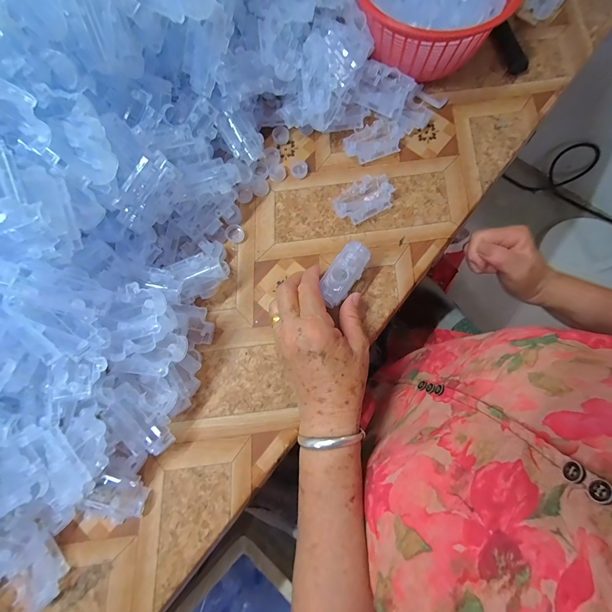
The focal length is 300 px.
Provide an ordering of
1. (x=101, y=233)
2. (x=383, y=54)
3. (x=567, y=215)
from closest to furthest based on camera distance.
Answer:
(x=101, y=233) < (x=383, y=54) < (x=567, y=215)

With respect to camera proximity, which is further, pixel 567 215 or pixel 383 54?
pixel 567 215

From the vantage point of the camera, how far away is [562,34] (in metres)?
0.408

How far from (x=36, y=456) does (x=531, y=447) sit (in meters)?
0.359

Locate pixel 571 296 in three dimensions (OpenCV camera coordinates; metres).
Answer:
(0.297, -0.011, 0.335)

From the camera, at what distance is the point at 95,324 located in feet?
0.783

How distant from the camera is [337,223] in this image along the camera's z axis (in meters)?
0.346

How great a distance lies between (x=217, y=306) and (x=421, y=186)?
276 millimetres

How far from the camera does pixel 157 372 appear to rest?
0.260 metres

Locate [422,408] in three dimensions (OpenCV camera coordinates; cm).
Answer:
(11.1, 9.8, 28.6)

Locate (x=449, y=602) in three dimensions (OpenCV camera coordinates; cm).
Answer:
(7.9, 16.3, 16.5)

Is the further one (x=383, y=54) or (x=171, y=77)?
(x=383, y=54)

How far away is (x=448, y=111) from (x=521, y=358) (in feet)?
1.051

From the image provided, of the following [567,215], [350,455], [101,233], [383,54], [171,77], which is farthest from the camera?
[567,215]

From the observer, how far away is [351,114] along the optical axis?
0.367 meters

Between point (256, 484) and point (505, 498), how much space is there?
204 mm

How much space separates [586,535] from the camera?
138mm

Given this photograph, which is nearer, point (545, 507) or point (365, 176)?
point (545, 507)

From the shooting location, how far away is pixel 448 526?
0.627 feet

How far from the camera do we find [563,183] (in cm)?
116.9

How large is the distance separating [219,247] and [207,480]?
0.234 meters

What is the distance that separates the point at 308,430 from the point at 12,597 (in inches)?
11.71

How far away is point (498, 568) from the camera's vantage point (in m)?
0.160
